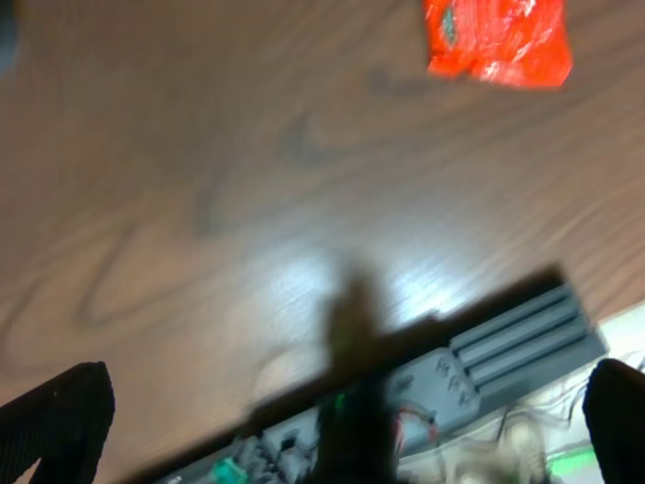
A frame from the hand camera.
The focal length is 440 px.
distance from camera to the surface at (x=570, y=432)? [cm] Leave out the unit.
37.3

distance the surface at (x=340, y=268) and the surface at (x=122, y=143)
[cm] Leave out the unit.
18.7

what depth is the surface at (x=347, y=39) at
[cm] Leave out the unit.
29.0

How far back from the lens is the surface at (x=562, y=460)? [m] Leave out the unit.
0.382

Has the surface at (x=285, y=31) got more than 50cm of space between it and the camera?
no

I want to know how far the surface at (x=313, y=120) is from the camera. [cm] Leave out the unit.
30.9

